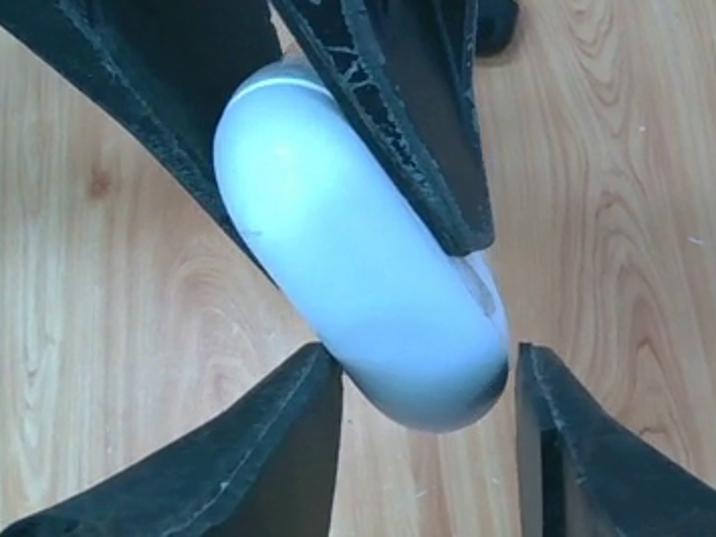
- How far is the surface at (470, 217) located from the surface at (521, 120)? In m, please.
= 0.32
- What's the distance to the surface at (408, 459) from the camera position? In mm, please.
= 398
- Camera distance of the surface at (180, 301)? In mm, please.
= 439
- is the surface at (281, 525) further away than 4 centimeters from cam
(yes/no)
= yes
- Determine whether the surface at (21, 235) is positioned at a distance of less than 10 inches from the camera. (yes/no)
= no
